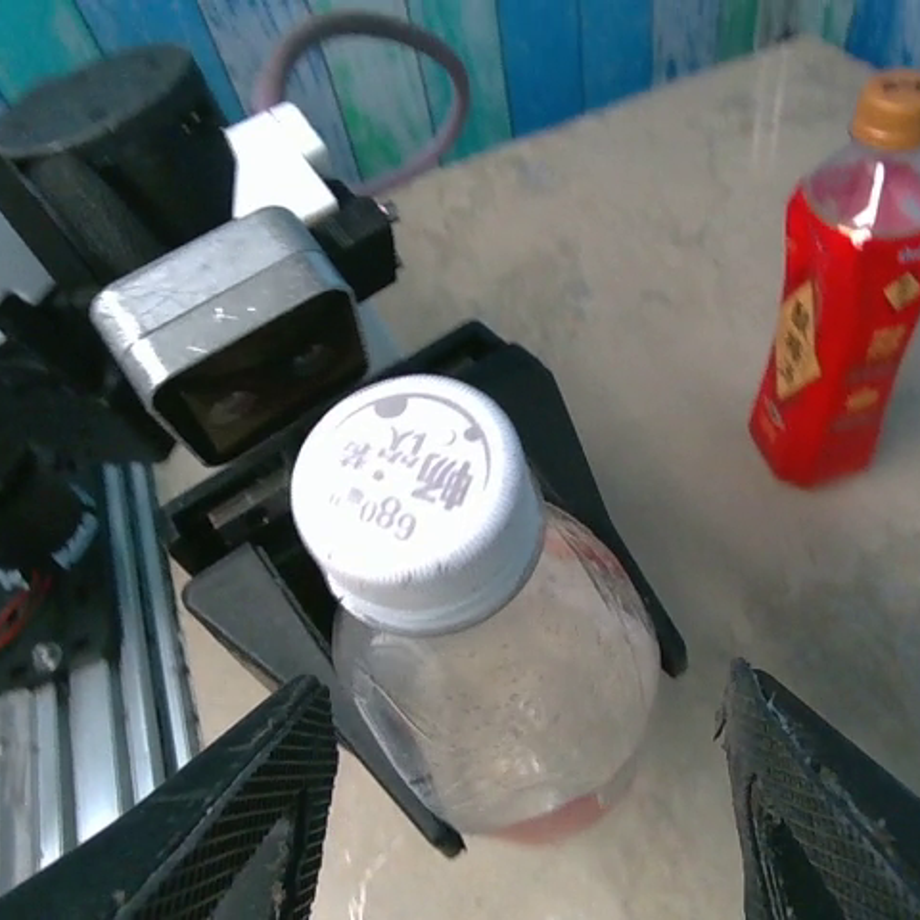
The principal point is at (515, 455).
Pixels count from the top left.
[request] Assuming the axes x right, y down, z forward, what is the location of the red label in centimeters relative to the camera?
[reply] (14.3, -6.9, 31.4)
[request] Using the camera's axis convention (x right, y down, z forward), give the vector in centimeters that goes from the gripper's fingertips to the red bottle.
[reply] (14.0, -12.4, 20.2)
